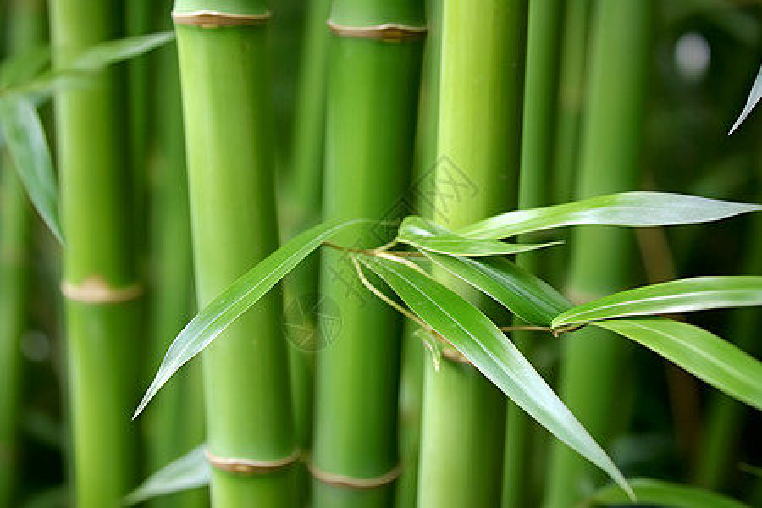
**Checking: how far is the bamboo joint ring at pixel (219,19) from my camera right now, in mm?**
About 653 millimetres.

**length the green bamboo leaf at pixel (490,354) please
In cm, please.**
About 14.5 centimetres.

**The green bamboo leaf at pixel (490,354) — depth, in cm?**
Approximately 57.6 centimetres.

